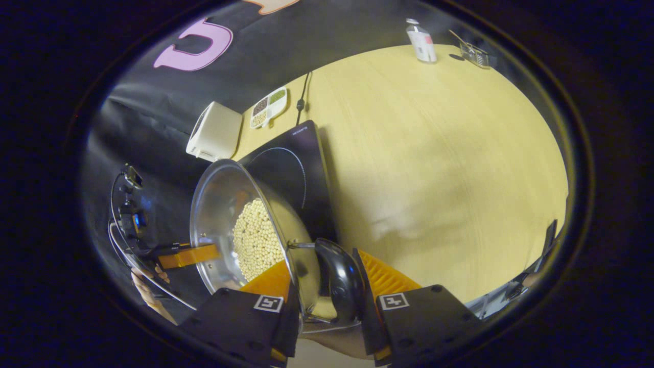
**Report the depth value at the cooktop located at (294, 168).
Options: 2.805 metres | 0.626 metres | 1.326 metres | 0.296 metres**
0.296 metres

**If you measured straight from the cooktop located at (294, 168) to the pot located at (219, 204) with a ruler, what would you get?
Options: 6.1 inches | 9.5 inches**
6.1 inches

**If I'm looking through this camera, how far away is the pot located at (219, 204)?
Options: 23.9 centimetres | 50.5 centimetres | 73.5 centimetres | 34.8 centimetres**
23.9 centimetres

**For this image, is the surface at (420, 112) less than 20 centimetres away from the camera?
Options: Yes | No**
No

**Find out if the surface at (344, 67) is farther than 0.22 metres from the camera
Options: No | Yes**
Yes

